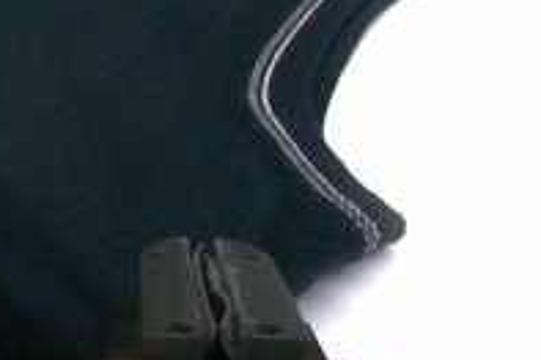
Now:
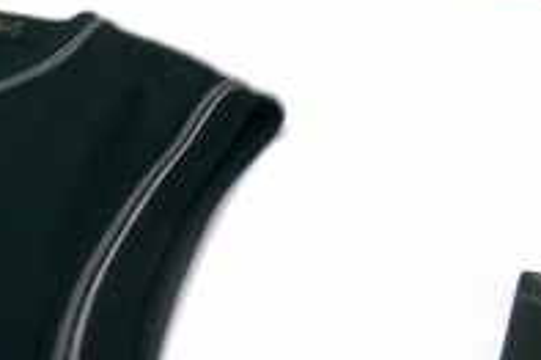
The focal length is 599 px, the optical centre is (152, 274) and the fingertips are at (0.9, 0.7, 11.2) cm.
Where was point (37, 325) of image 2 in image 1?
[230, 70]
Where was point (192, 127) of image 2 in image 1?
out of view
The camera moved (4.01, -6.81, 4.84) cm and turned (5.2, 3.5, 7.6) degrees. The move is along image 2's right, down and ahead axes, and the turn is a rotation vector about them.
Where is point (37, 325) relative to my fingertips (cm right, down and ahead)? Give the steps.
In image 1: (230, 70)
Lens distortion: small
Without the rotation = (230, 70) rotated by (-5.2, -3.5, -7.6) degrees = (168, 124)
Parallax in y = 124 - 325 = -201 px
Pixels from centre = 124 - 274 = -150 px
Depth = (focal length × move down - pixels from centre × move ahead) / parallax = (599 × (-6.81) - (-150) × 4.84) / (-201) = (-4079.19 - (-726)) / (-201) = -3353.19 / (-201) = 16.7 cm
Right of the camera = (x - centre x) × depth / focal length = (37 - 152) × 16.7 / 599 = -3.2 cm
Down from the camera = (y - centre y) × depth / focal length = (325 - 274) × 16.7 / 599 = 1.4 cm
Offset = (right, down, depth) - fingertips = (-3.2, 1.4, 16.7) - (0.9, 0.7, 11.2) = (-4.1, 0.7, 5.5) cm
If I closed now, would that point be between the fingertips? no
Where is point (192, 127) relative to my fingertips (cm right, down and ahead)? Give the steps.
In image 1: out of view, so can't triangulate
Depth by eye ≈ 24.3 cm
Right of the camera = (x - centre x) × depth / focal length = (192 - 152) × 24.3 / 599 = 1.6 cm
Down from the camera = (y - centre y) × depth / focal length = (127 - 274) × 24.3 / 599 = -6.0 cm
Offset = (right, down, depth) - fingertips = (1.6, -6.0, 24.3) - (0.9, 0.7, 11.2) = (0.7, -6.7, 13.1) cm
If I closed now, would that point be between the fingertips? no
